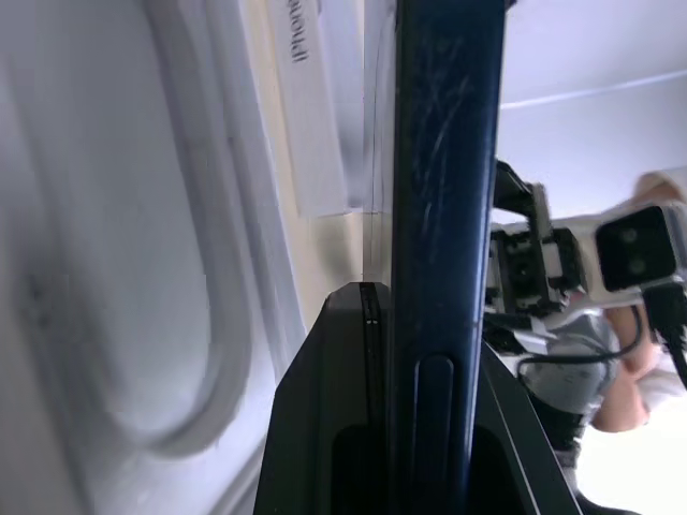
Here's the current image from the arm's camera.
**Question:** What distance separates pixel (148, 459) from the camera?
A) 50 mm
B) 98 mm
C) 193 mm
**Answer:** B

**Question:** Which is farther away in this picture, pixel (184, 144) or pixel (147, 465)?
A) pixel (184, 144)
B) pixel (147, 465)
**Answer:** A

**Question:** How much distance separates the camera from pixel (651, 265)?
A) 148 mm
B) 208 mm
C) 293 mm
D) 105 mm
**Answer:** B

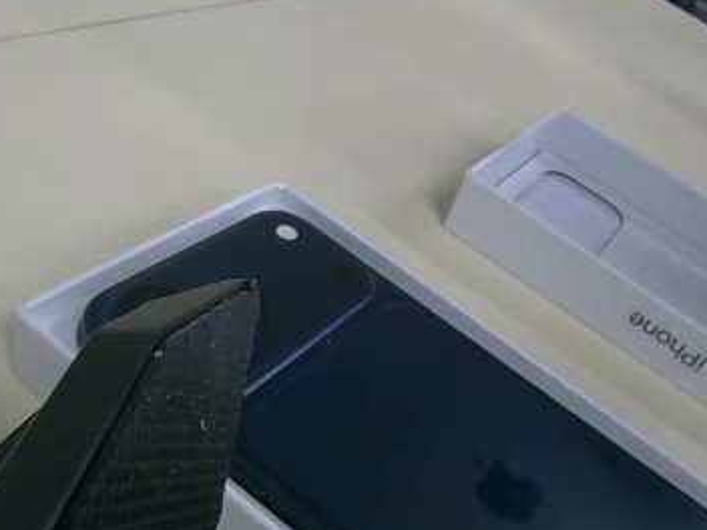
**Question:** What distance separates pixel (5, 33) from the camera?
A) 42 mm
B) 150 mm
C) 80 mm
D) 283 mm
**Answer:** D

**Question:** Which is farther away in this picture, pixel (485, 61) or pixel (507, 350)?
A) pixel (485, 61)
B) pixel (507, 350)
**Answer:** A

**Question:** How much distance separates the camera from pixel (430, 207)?
A) 289 mm
B) 436 mm
**Answer:** A

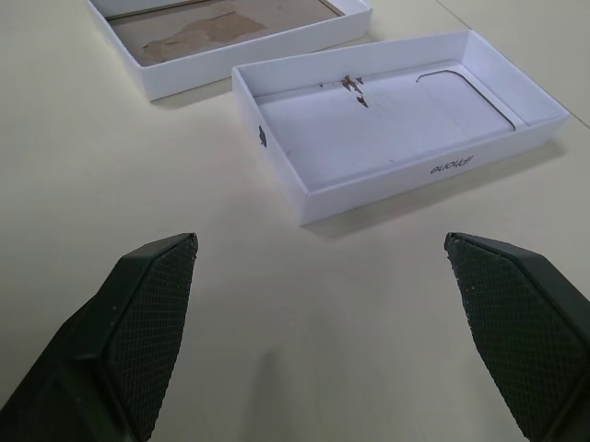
**Question:** What distance separates pixel (117, 60) from the camera?
A) 226 mm
B) 122 mm
**Answer:** A

**Question:** Which is farther away in this picture, pixel (332, 408) or pixel (473, 87)?
A) pixel (473, 87)
B) pixel (332, 408)
**Answer:** A

**Question:** How much distance separates the camera from pixel (482, 239)?
A) 91 mm
B) 58 mm
**Answer:** A

